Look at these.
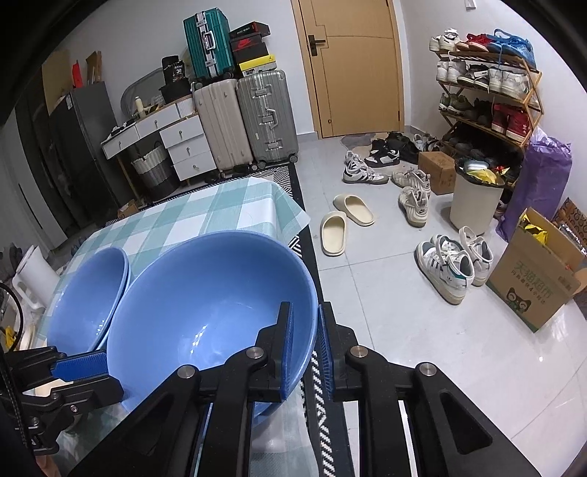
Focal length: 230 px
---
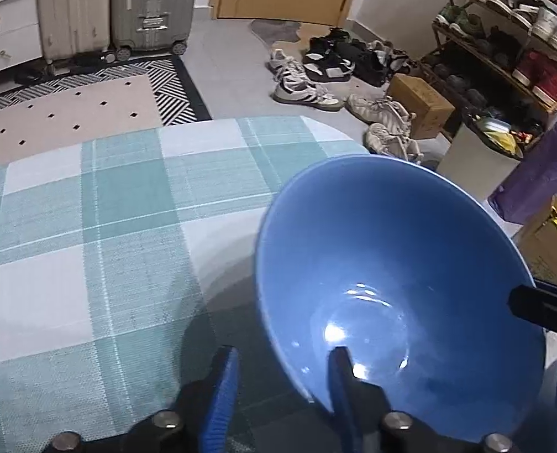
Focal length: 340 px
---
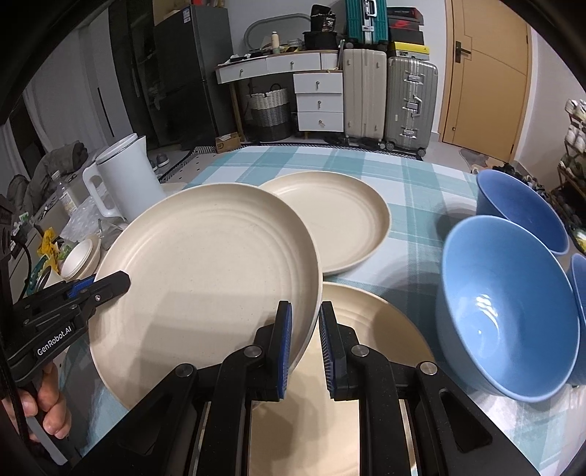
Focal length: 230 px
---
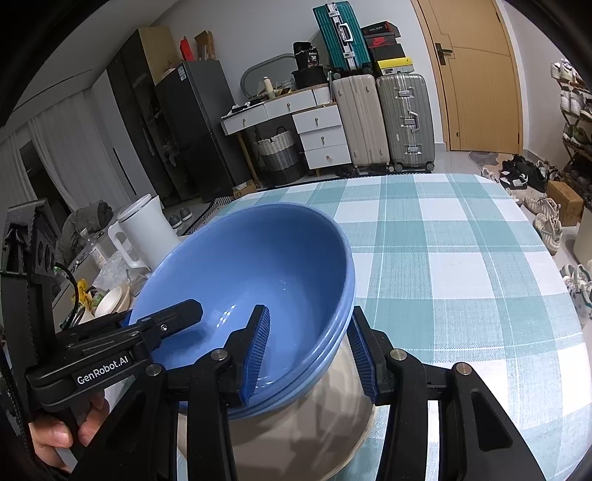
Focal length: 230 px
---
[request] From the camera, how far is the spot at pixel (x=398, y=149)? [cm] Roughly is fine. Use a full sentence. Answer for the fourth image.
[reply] The z-distance from the camera to the spot at pixel (x=398, y=149) is 156 centimetres.
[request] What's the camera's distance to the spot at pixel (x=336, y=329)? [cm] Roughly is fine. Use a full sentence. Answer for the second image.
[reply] The scene depth at the spot at pixel (x=336, y=329) is 21 centimetres.
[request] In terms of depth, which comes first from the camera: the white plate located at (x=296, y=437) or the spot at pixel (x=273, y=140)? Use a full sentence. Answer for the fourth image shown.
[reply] Comparing the white plate located at (x=296, y=437) and the spot at pixel (x=273, y=140), the smaller distance from the camera belongs to the white plate located at (x=296, y=437).
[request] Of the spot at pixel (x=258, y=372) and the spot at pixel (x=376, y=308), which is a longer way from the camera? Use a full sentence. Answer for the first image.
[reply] In terms of distance to the camera, between the spot at pixel (x=258, y=372) and the spot at pixel (x=376, y=308) the larger belongs to the spot at pixel (x=376, y=308).
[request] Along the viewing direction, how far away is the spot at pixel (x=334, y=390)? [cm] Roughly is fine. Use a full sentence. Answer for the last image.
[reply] From where the picture was taken, the spot at pixel (x=334, y=390) is about 17 centimetres away.
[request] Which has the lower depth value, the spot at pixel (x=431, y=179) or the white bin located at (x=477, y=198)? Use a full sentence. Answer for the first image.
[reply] Of the white bin located at (x=477, y=198) and the spot at pixel (x=431, y=179), the one nearer the lens is the white bin located at (x=477, y=198).
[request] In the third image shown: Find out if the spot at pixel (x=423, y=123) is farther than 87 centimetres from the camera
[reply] yes
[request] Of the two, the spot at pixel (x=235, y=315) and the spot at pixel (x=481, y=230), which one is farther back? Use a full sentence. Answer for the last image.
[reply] Of the spot at pixel (x=235, y=315) and the spot at pixel (x=481, y=230), the one sitting further away is the spot at pixel (x=481, y=230).
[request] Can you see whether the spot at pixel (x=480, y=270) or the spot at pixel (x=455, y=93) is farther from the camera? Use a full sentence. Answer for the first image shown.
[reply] Depth comparison of the spot at pixel (x=480, y=270) and the spot at pixel (x=455, y=93): the farther is the spot at pixel (x=455, y=93).
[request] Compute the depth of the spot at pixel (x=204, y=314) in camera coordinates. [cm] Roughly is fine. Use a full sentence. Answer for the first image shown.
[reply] The spot at pixel (x=204, y=314) sits 20 centimetres from the camera.
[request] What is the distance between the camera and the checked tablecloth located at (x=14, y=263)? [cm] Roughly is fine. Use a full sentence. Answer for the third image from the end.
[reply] The range from the camera to the checked tablecloth located at (x=14, y=263) is 22 centimetres.
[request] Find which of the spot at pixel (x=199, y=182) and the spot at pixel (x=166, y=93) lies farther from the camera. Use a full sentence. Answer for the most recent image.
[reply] For the spot at pixel (x=199, y=182) versus the spot at pixel (x=166, y=93), the deeper object is the spot at pixel (x=199, y=182).
